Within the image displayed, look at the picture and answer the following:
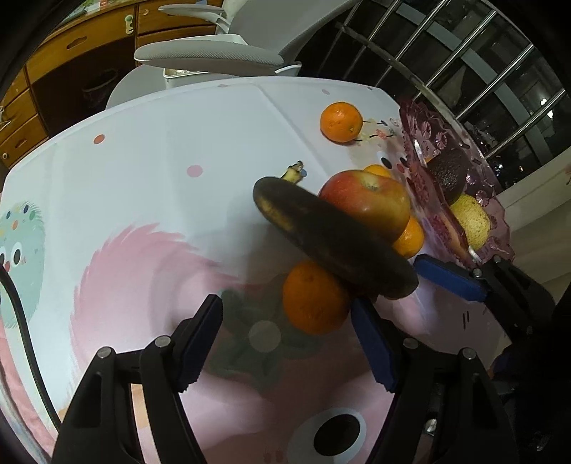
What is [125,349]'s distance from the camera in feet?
0.32

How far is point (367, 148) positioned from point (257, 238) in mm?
184

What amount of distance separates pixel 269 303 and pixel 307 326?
0.115ft

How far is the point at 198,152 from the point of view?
6.33 inches

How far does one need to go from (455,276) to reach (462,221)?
133mm

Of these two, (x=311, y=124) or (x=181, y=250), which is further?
(x=311, y=124)

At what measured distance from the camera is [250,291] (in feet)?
0.45

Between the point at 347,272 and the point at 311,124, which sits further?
the point at 311,124

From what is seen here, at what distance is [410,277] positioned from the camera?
0.11m

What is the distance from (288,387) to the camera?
122 mm

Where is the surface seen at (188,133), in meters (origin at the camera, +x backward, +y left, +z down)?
(-0.165, 0.085, -0.097)

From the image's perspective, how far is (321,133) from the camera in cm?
21.7

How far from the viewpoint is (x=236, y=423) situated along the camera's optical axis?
102 millimetres

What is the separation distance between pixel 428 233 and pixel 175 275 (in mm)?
261

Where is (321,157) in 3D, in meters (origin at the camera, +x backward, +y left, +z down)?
(-0.201, -0.036, -0.082)

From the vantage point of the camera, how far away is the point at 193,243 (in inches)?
5.36

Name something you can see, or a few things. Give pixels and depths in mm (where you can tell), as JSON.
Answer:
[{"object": "avocado", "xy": [445, 173], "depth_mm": 185}, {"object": "blackened banana", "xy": [331, 243], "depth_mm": 101}, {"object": "cartoon tablecloth", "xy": [160, 171], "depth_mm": 145}, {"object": "pink glass bowl", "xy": [414, 121]}, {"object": "yellow pear", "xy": [469, 221], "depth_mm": 185}, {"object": "red apple", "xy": [367, 201], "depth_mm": 125}]

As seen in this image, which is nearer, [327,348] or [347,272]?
[347,272]
